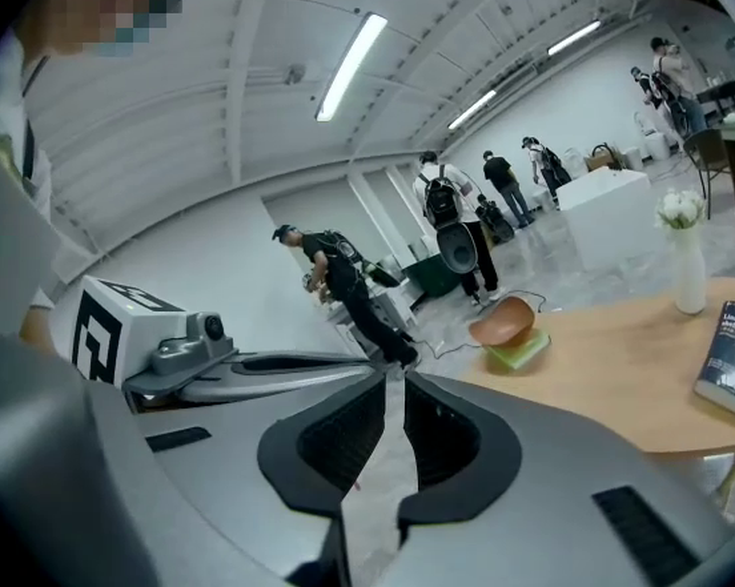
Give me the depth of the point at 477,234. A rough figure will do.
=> 5 ft
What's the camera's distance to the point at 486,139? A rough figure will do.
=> 11 ft
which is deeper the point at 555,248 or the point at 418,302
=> the point at 418,302
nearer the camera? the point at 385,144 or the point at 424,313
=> the point at 424,313
